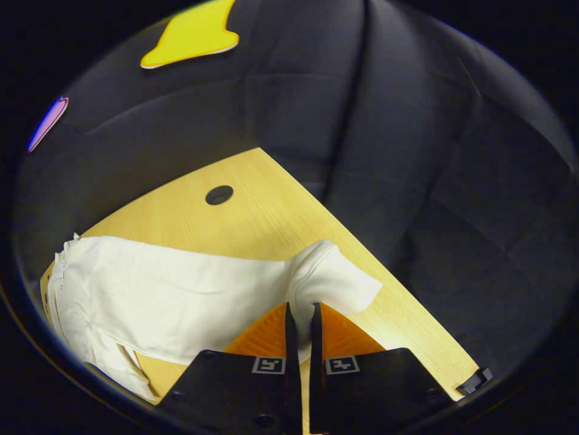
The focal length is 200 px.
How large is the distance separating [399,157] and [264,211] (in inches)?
14.58

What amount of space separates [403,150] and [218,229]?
1.496 feet

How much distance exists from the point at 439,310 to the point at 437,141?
638 millimetres

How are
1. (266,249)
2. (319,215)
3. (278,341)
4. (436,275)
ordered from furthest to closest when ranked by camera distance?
1. (436,275)
2. (319,215)
3. (266,249)
4. (278,341)

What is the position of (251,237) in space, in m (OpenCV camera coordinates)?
(-0.055, 0.031, 0.271)

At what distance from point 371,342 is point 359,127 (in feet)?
1.574

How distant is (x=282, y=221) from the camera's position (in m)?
0.289

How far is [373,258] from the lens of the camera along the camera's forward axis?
0.232m

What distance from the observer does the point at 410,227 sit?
0.537 m

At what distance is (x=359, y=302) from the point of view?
0.512 feet

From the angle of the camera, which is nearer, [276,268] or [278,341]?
[278,341]

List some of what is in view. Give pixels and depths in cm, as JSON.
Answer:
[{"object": "table", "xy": [248, 212], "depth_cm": 30.4}]

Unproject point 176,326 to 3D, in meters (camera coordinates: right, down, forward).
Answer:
(-0.132, 0.139, 0.161)

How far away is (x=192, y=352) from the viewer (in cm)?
13.7

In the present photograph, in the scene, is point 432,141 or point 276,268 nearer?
point 276,268

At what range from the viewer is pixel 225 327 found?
16.4 centimetres

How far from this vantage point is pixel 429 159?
14.86 inches

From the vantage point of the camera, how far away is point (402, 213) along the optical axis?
0.519 meters
